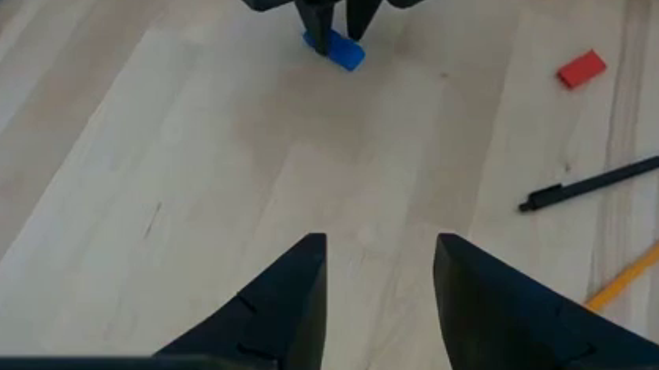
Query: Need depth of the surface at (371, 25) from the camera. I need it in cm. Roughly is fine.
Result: 42
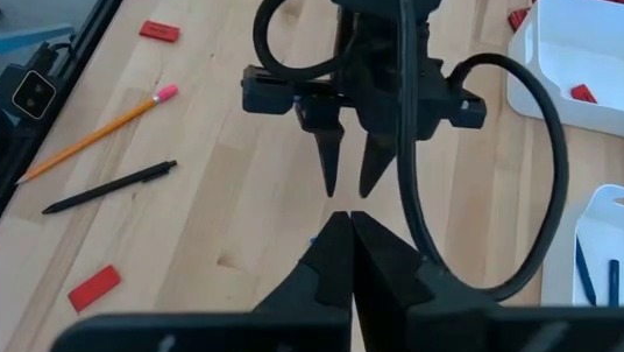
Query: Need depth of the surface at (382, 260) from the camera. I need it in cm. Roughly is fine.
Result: 8
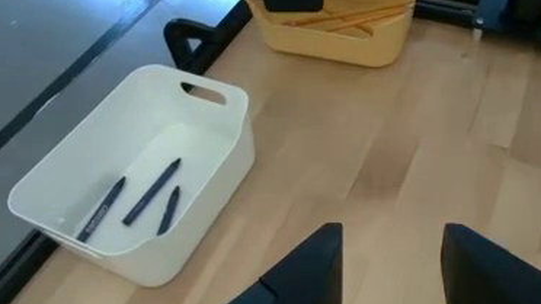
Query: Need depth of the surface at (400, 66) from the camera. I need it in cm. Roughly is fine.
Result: 58
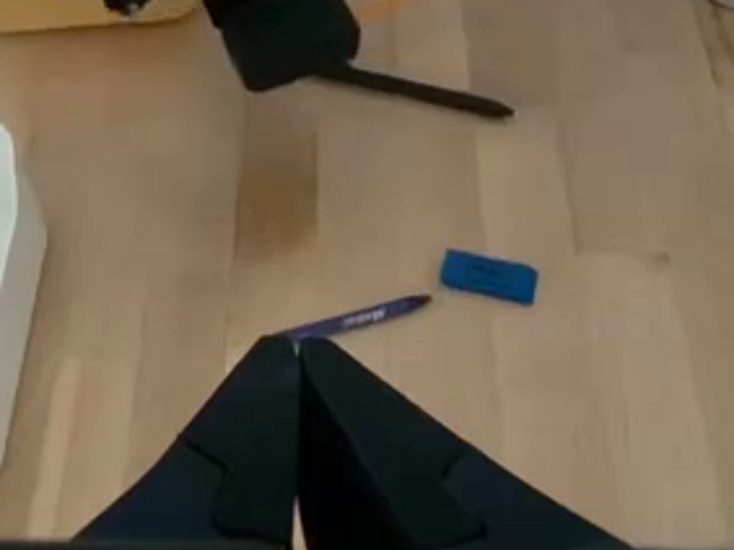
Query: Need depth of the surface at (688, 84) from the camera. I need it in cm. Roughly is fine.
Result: 54
